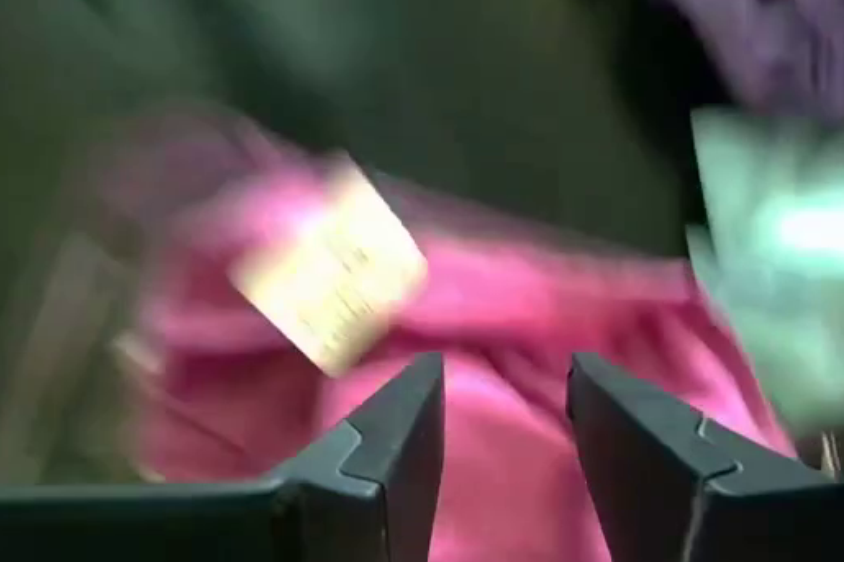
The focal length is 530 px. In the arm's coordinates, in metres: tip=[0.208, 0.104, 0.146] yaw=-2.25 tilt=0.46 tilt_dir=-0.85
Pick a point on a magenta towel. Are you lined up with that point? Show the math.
Magenta towel: pixel (525, 315)
Spot straight below the gripper: (456, 346)
Gap right in the image: about 0.019 m
Gap up in the image: about 0.014 m
Image right, in the arm's axes = (cos(yaw), sin(yaw)) = (cos(-2.25), sin(-2.25)) = (-0.628, -0.778)
Image up, in the arm's axes = (-sin(yaw), cos(yaw)) = (0.778, -0.628)
Move = gap right * image right + gap up * image up = 0.019 * (-0.628, -0.778) + 0.014 * (0.778, -0.628) = (-0.001, -0.024) m
Goal = tip + move = (0.208, 0.104) + (-0.001, -0.024) = (0.207, 0.080) m
Length of the move = sqrt((-0.001)^2 + (-0.024)^2) = 0.024 m
Lined up (within 0.02 m)? 0.024 >= 0.02, so no
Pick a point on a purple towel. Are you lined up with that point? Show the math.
Purple towel: pixel (816, 45)
Spot straight below the gripper: (456, 346)
Gap right in the image: about 0.160 m
Gap up in the image: about 0.139 m
Image right, in the arm's axes = (cos(yaw), sin(yaw)) = (cos(-2.25), sin(-2.25)) = (-0.628, -0.778)
Image up, in the arm's axes = (-sin(yaw), cos(yaw)) = (0.778, -0.628)
Move = gap right * image right + gap up * image up = 0.160 * (-0.628, -0.778) + 0.139 * (0.778, -0.628) = (0.008, -0.212) m
Goal = tip + move = (0.208, 0.104) + (0.008, -0.212) = (0.216, -0.108) m
Length of the move = sqrt(0.008^2 + (-0.212)^2) = 0.212 m
Lined up (within 0.02 m)? 0.212 >= 0.02, so no
